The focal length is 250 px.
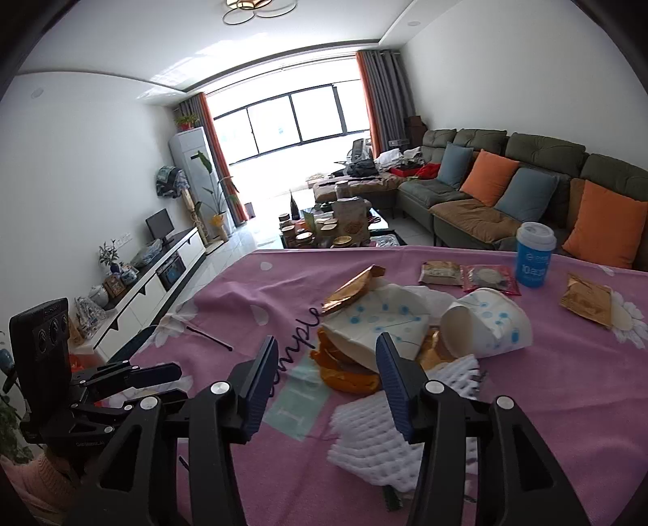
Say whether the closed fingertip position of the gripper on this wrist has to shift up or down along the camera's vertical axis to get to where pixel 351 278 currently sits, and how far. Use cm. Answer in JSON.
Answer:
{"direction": "up", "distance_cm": 3.9}

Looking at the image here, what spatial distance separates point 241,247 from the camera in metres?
2.854

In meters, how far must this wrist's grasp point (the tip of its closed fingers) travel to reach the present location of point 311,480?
0.114

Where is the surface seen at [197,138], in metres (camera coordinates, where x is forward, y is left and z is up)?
(2.710, 1.783, 1.959)

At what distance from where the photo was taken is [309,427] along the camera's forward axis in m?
0.182

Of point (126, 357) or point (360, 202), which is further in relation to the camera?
point (360, 202)

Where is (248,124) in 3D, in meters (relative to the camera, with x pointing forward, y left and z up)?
(3.884, 1.476, 2.942)

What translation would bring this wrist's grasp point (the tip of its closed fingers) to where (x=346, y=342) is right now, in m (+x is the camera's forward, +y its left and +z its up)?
(0.088, -0.016, -0.019)

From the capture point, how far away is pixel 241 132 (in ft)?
12.941

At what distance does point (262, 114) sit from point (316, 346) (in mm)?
4889

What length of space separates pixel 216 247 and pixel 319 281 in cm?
304.5

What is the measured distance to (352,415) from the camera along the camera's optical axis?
6.43 inches

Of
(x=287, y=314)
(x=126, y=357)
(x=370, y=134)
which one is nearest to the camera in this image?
(x=287, y=314)

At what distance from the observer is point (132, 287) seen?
1546 mm

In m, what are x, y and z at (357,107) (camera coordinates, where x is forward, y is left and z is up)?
(3.815, -0.586, 3.229)

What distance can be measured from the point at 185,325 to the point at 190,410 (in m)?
0.328

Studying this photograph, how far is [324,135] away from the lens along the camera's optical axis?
13.565 ft

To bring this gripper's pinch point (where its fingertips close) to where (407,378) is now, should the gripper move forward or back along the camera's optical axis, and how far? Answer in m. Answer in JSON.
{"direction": "back", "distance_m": 0.047}

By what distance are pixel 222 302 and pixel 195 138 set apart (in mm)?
3485

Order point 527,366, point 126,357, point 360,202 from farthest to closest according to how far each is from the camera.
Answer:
point 360,202, point 126,357, point 527,366

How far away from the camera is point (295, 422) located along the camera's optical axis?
189 mm

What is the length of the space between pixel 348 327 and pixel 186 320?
27.9 cm

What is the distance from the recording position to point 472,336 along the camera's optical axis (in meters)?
0.185

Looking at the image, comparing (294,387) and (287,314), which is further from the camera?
(287,314)

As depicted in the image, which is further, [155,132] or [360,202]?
[155,132]

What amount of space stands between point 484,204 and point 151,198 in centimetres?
330.1

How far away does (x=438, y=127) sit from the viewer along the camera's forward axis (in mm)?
2474
